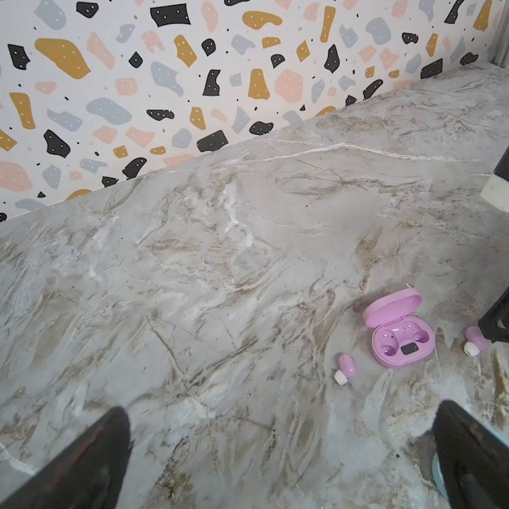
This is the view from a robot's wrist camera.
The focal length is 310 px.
Depth-wise, along the approach, the pink case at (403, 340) lies in front of the fingers by 0.16 m.
The side offset from the fingertips to the pink case works out to 0.12 m to the right.
